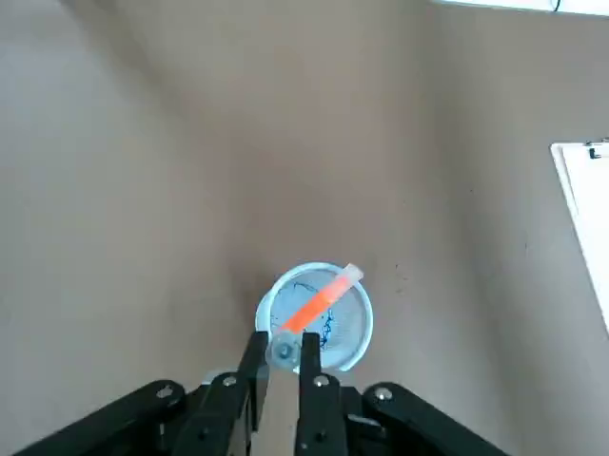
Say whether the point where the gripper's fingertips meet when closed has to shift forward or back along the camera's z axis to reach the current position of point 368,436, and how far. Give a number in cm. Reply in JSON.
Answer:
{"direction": "back", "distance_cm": 5.6}

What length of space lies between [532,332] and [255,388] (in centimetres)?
43.4

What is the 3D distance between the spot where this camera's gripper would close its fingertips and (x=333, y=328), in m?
0.160

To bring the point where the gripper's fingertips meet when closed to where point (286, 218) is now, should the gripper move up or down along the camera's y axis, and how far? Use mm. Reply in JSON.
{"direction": "up", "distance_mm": 67}

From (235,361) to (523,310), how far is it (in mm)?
344

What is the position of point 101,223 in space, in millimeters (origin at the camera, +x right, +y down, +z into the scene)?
(-198, -9, 356)

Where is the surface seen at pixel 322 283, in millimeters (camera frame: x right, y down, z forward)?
(14, 43, 318)

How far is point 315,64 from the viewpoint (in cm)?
46.2

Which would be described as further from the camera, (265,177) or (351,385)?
(265,177)

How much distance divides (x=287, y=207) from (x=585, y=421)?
0.423m

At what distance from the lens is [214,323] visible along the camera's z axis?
0.358 metres

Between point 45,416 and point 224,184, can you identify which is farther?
point 224,184

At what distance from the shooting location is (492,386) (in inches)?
16.06

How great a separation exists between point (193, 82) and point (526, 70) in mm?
483

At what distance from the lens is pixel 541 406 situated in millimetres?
415

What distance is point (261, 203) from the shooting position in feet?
1.312

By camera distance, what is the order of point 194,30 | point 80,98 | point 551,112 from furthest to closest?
point 551,112 > point 194,30 > point 80,98

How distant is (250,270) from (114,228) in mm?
138

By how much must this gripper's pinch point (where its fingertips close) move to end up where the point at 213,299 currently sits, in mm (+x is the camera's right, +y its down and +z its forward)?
(-83, 15, 208)

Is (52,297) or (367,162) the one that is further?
(367,162)

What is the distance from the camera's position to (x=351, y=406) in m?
0.104

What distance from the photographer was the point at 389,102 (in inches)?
18.62

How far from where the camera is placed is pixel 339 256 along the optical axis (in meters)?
0.405

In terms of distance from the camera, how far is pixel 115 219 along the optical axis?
360mm

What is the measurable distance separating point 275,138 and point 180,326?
227 millimetres

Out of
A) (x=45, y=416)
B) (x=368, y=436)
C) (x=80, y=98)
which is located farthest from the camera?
(x=80, y=98)

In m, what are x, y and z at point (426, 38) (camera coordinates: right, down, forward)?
(0.170, -0.274, 0.515)
